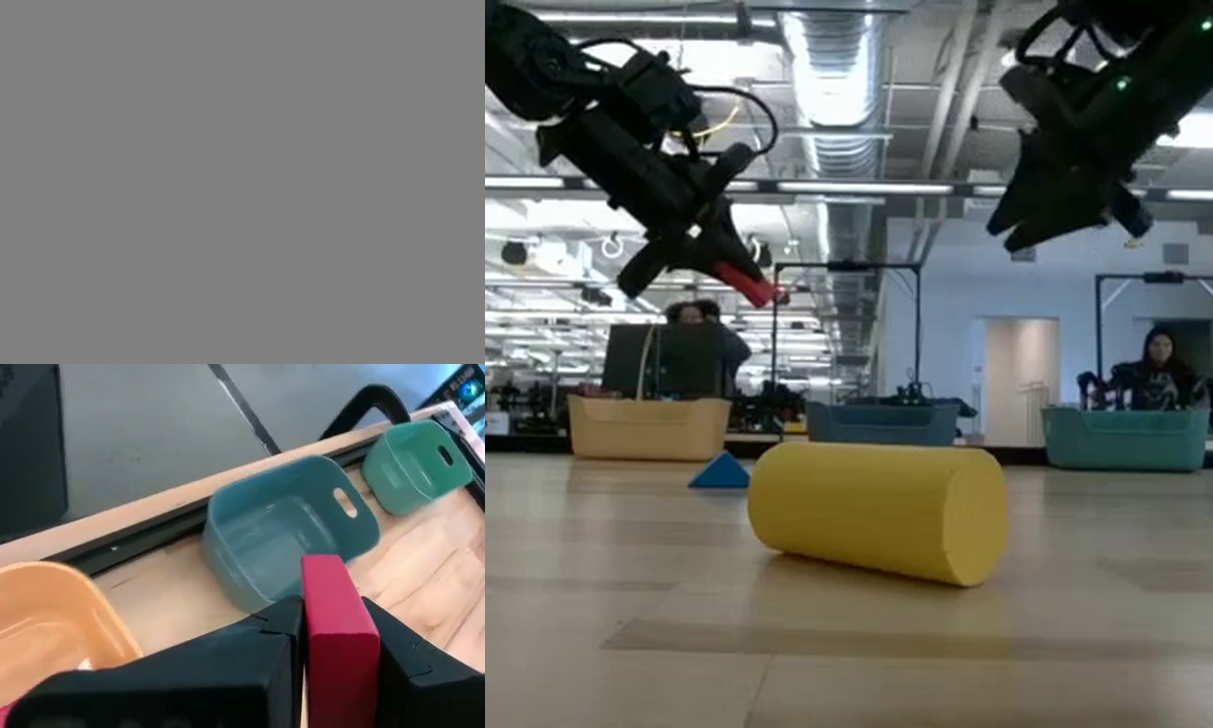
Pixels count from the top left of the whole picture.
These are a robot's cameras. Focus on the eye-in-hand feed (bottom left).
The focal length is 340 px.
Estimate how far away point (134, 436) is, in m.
1.265
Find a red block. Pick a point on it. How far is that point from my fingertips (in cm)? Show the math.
Where the fingertips would meet: at (325, 615), depth: about 11.0 cm
Red block: at (338, 638), depth: about 7.1 cm
Ahead = object depth - fingertip depth = 7.1 - 11.0 = -3.9 cm
Right of the fingertips: about -0.1 cm
Down from the fingertips: about -0.2 cm
Total distance = sqrt(ahead^2 + right^2 + down^2) = sqrt((-3.9)^2 + (-0.1)^2 + (-0.2)^2) = 3.9 cm
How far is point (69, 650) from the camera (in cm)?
21.1
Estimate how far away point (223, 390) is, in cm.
160.1
